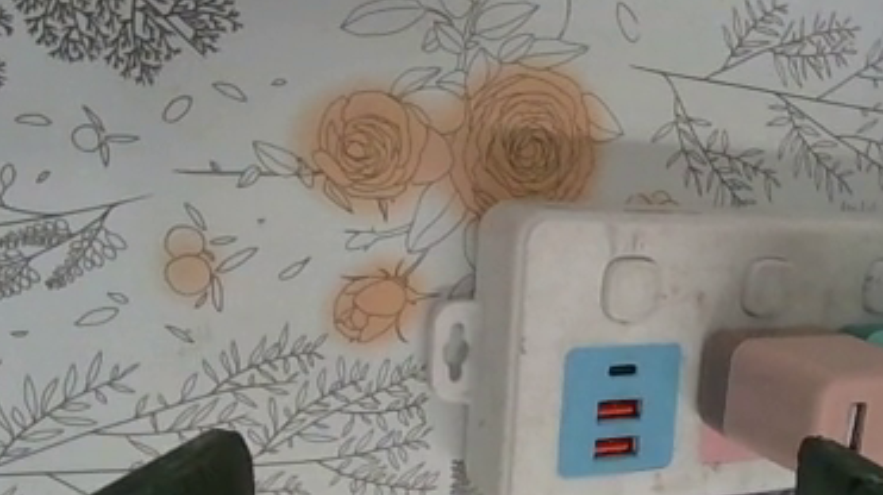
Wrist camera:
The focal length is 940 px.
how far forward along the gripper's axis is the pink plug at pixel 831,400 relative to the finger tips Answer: Looks like 1.6 inches.
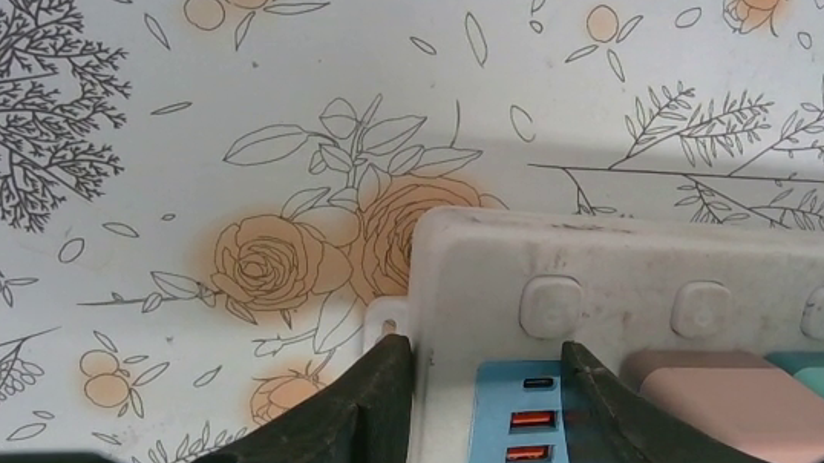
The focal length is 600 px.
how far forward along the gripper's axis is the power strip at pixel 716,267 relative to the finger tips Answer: Looks like 0.8 inches.
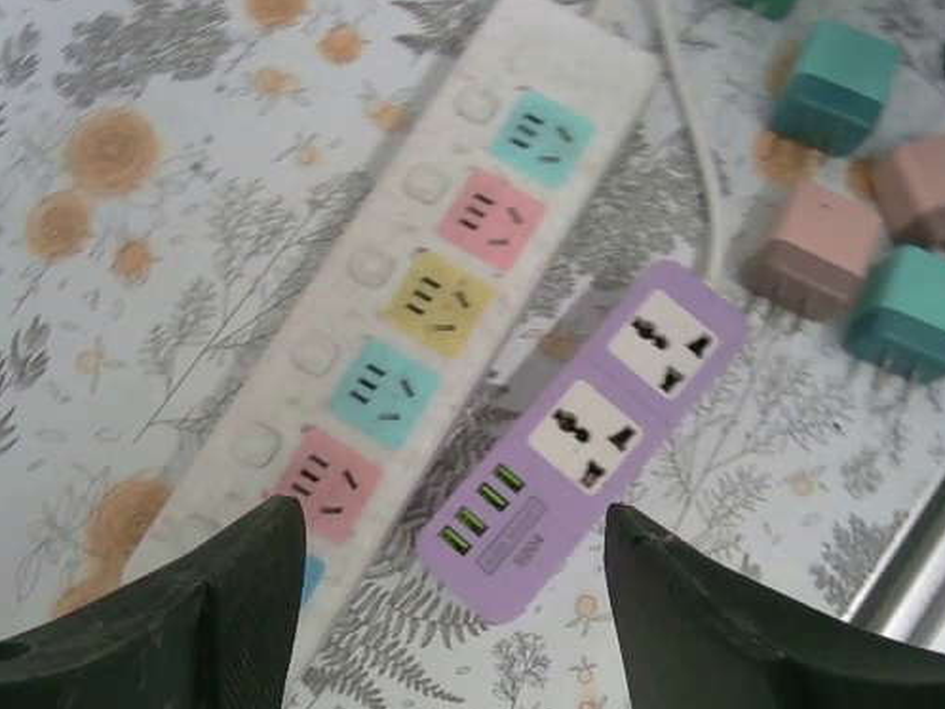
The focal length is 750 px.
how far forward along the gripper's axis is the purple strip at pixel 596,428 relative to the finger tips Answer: Looks like 4.1 inches.
